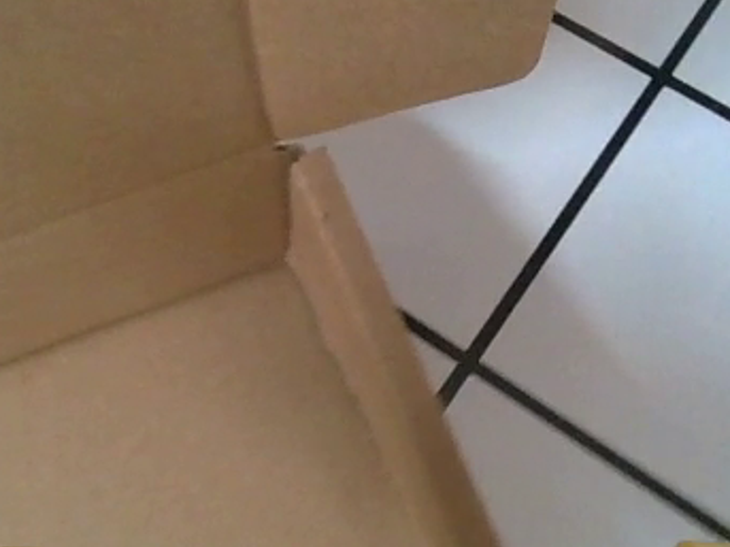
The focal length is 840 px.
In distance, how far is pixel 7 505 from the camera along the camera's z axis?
0.634ft

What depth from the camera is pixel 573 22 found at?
0.793ft

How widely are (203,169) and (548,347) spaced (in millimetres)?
97

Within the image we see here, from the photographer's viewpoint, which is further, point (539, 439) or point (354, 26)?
point (539, 439)

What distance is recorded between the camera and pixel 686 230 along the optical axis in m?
0.22

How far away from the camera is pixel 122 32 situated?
0.402ft

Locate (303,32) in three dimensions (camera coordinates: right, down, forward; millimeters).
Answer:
(-10, -39, 135)

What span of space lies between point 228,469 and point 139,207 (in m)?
0.07

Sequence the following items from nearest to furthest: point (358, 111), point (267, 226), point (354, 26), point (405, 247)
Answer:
point (354, 26) < point (358, 111) < point (267, 226) < point (405, 247)

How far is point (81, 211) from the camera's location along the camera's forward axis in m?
0.16

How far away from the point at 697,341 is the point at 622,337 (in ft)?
0.06

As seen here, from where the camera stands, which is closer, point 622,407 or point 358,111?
point 358,111

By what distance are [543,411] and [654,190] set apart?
68 mm

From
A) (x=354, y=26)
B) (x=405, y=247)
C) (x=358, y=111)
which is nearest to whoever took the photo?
(x=354, y=26)

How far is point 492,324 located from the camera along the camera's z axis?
0.21m

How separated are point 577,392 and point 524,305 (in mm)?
25

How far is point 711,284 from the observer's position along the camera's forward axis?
0.704 ft

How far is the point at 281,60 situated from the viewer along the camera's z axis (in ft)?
0.46

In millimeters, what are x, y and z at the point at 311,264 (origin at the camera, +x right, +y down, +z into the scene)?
(-12, -2, 196)

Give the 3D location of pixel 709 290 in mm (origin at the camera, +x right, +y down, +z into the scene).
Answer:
(87, 4, 214)

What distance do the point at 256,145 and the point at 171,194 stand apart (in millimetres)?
20

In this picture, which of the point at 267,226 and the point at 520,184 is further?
the point at 520,184

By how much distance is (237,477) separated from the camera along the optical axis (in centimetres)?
19.6
